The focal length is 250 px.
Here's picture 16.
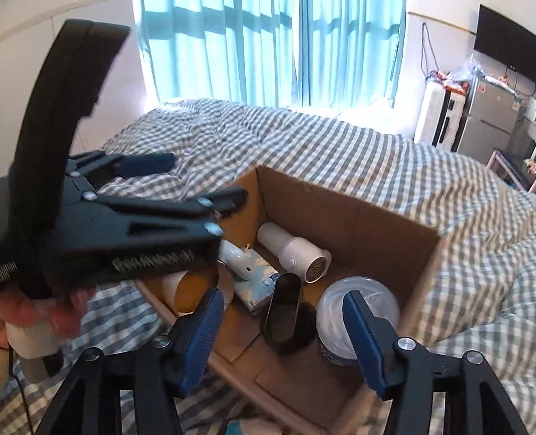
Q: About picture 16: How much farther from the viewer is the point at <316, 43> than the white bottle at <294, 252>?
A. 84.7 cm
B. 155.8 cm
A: B.
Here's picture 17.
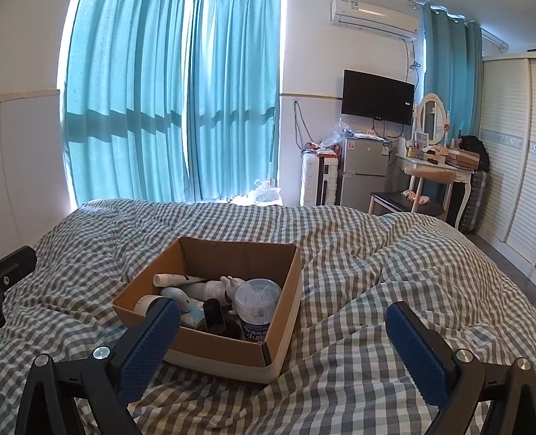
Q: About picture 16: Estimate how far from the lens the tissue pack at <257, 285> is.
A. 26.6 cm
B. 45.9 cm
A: A.
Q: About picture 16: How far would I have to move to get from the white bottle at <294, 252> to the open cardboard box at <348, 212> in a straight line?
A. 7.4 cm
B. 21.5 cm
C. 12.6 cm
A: A.
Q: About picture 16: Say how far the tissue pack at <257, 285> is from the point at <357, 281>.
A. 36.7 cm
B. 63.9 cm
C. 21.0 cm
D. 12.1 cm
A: D.
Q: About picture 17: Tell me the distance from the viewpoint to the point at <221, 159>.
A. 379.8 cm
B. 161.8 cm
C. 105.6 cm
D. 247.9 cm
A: D.
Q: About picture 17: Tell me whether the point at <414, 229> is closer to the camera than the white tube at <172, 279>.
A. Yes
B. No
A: B.
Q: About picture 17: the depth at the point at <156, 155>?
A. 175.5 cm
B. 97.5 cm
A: A.
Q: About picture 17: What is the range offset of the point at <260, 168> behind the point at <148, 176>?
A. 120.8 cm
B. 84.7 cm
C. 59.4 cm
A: B.
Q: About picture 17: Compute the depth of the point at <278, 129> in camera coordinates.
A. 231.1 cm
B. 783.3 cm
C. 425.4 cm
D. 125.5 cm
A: A.
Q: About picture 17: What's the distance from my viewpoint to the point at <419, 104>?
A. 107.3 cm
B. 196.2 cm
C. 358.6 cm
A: B.
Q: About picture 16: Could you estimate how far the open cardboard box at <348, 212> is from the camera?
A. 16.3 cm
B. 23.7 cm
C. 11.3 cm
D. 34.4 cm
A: B.
